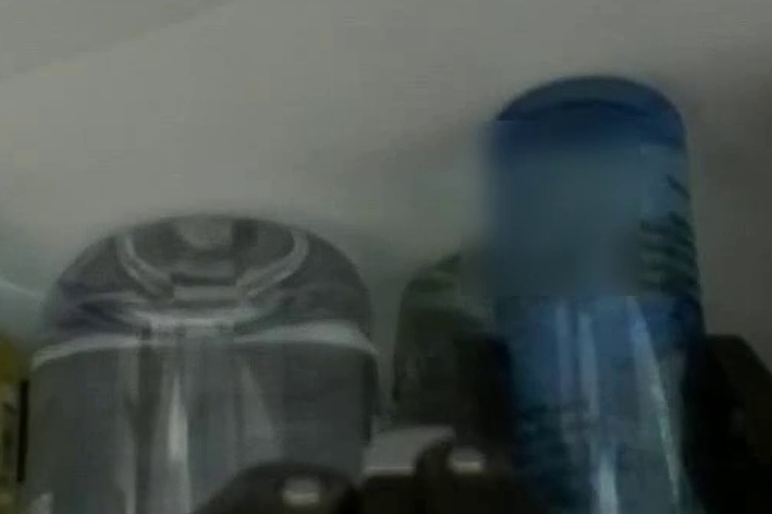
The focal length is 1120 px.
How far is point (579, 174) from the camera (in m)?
0.161
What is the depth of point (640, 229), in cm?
15.8
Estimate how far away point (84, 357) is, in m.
0.194
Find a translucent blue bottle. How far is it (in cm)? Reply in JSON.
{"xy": [594, 258], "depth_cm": 15.5}
